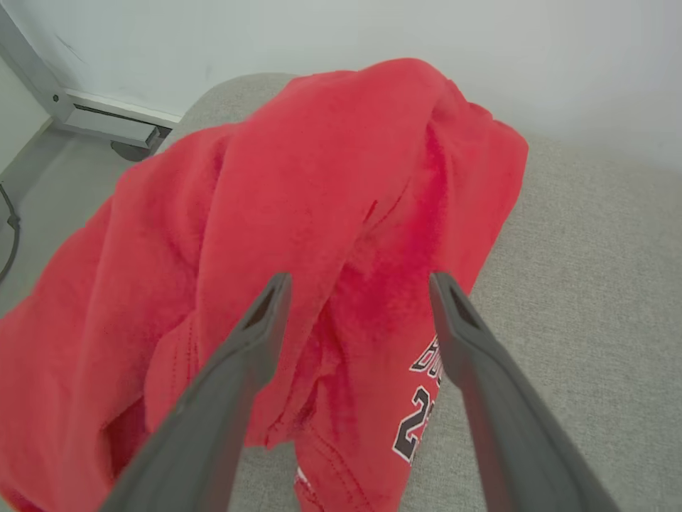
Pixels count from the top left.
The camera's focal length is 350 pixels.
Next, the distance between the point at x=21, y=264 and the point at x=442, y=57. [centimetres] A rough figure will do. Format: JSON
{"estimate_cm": 69}
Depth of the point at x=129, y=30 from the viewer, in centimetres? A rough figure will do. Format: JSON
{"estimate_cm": 49}
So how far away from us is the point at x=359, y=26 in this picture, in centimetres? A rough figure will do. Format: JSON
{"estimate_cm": 38}
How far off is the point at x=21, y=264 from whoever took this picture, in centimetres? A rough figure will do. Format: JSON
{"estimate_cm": 55}
